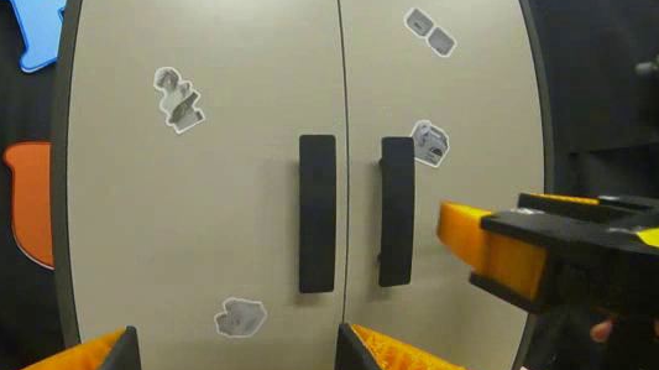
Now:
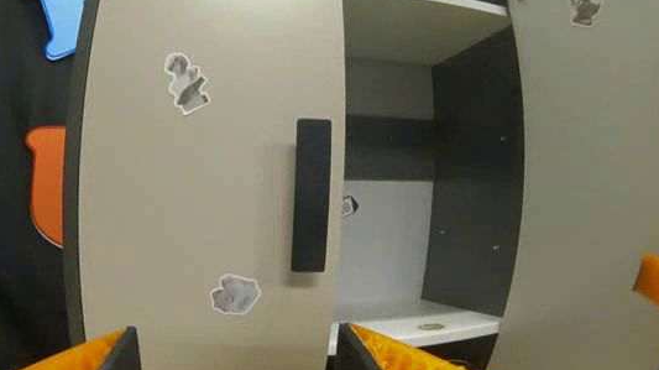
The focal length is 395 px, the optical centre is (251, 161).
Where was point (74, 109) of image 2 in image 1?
[58, 124]
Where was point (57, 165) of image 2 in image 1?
[42, 182]
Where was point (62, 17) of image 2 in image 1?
[36, 29]
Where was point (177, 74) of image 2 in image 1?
[168, 90]
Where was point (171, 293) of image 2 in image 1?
[173, 321]
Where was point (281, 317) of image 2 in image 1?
[289, 337]
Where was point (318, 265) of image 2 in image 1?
[326, 285]
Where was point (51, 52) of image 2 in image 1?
[26, 65]
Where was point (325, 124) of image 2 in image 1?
[329, 140]
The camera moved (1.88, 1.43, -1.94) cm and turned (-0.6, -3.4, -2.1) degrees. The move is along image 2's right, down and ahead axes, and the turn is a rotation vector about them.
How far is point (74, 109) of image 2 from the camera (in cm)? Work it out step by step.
Match in image 1: (58, 124)
Lens distortion: too large to triangulate
Estimated depth ≈ 33.4 cm
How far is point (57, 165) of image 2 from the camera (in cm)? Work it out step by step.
Match in image 1: (42, 182)
Lens distortion: too large to triangulate
Estimated depth ≈ 73.9 cm
